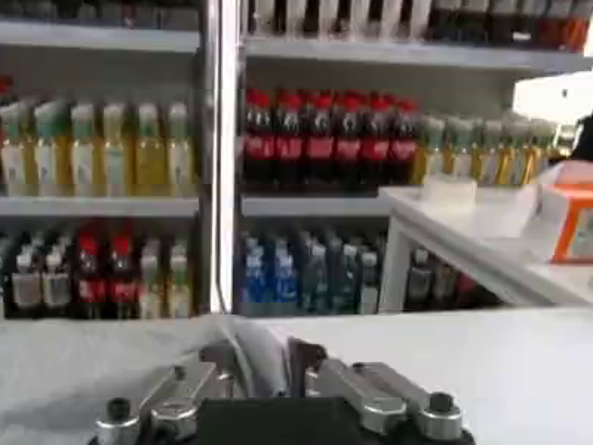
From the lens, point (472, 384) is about 350mm away.
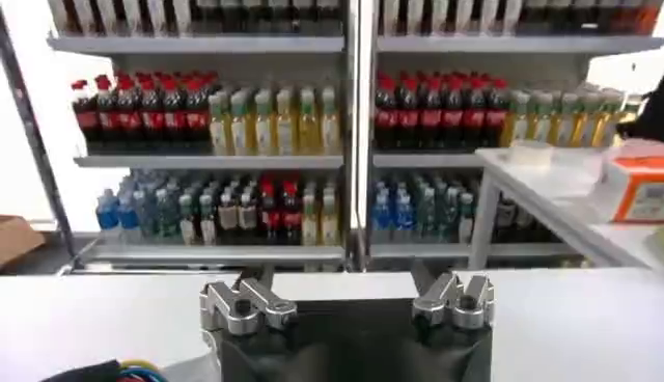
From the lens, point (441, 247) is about 1214mm away.
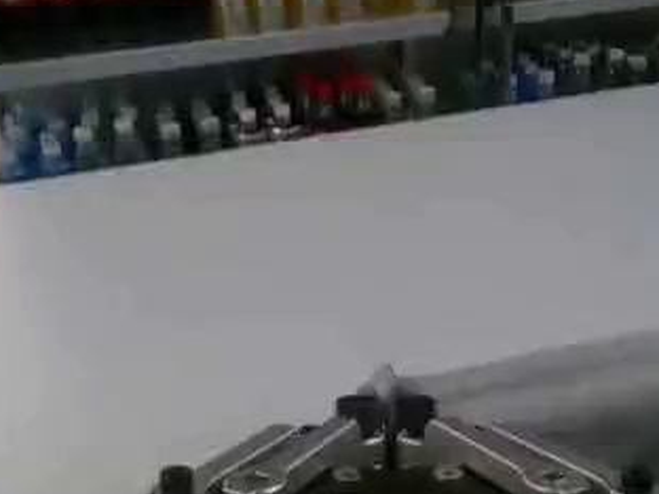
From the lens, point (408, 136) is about 538mm away.
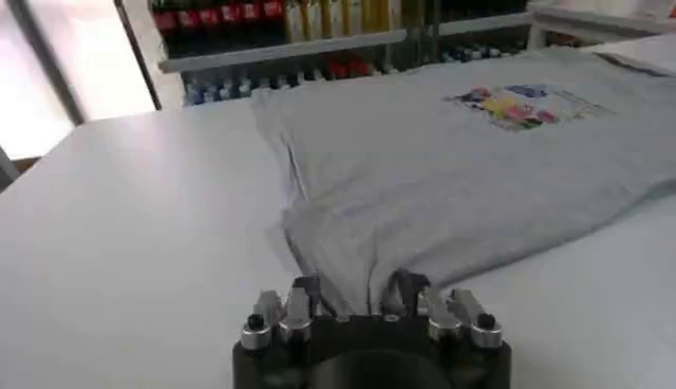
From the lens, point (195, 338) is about 207mm away.
